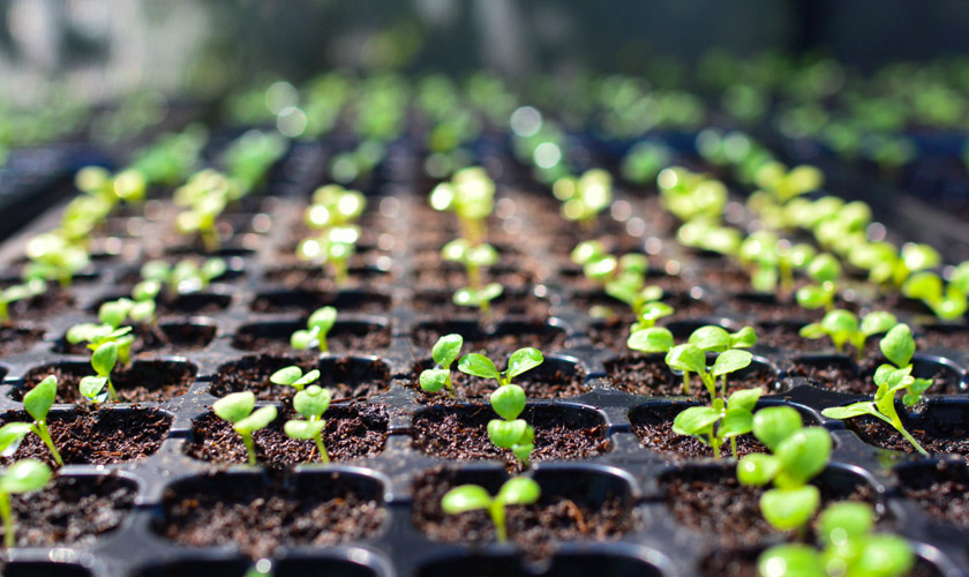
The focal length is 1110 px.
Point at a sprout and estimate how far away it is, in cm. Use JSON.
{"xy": [891, 384], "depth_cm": 20.8}
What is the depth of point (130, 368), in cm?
25.1
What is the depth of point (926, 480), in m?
0.198
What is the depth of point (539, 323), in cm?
27.5
